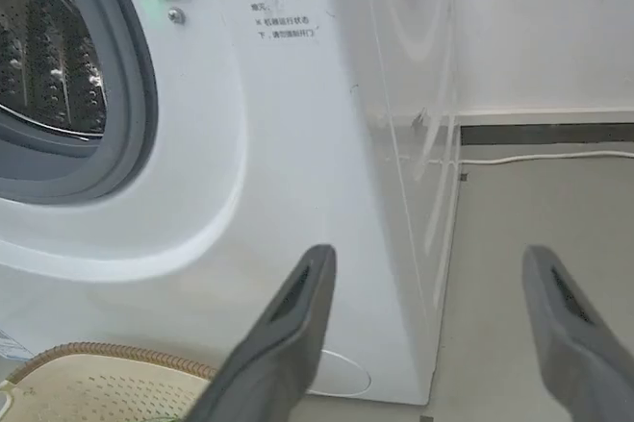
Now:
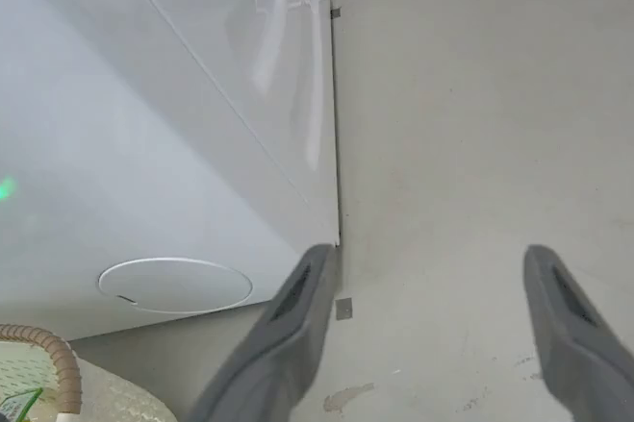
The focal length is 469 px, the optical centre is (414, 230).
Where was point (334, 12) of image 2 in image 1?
[462, 175]
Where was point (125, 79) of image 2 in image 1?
[387, 258]
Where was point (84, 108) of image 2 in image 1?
[353, 264]
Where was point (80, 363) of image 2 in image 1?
hidden
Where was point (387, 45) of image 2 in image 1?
[500, 215]
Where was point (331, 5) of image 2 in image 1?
[461, 169]
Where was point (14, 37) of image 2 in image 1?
[346, 227]
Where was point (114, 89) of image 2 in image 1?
[378, 261]
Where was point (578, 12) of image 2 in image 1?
out of view
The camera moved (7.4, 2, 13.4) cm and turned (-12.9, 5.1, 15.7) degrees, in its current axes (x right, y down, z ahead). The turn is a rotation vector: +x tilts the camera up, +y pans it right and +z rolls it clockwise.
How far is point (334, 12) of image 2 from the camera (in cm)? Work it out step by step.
Same point in image 1: (462, 175)
Lens distortion: small
With the camera's turn undone = (462, 175) rotated by (12.9, -5.1, -15.7) degrees = (389, 59)
Parallax in x = 389 − 334 = 55 px
Pixels from centre = 389 − 414 = -25 px
Depth = (focal length × move right − pixels from centre × move ahead) ÷ parallax = (469 × 7.4 − (-25) × 13.4) ÷ 55 = (3470.6 − (-335)) ÷ 55 = 3805.6 ÷ 55 = 69.2 cm
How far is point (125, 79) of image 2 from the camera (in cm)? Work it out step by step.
Same point in image 1: (387, 258)
Lens distortion: small
With the camera's turn undone = (387, 258) rotated by (12.9, -5.1, -15.7) degrees = (339, 165)
Parallax in x = 339 − 125 = 214 px
Pixels from centre = 339 − 414 = -75 px
Depth = (focal length × move right − pixels from centre × move ahead) ÷ parallax = (469 × 7.4 − (-75) × 13.4) ÷ 214 = (3470.6 − (-1005)) ÷ 214 = 4475.6 ÷ 214 = 20.9 cm
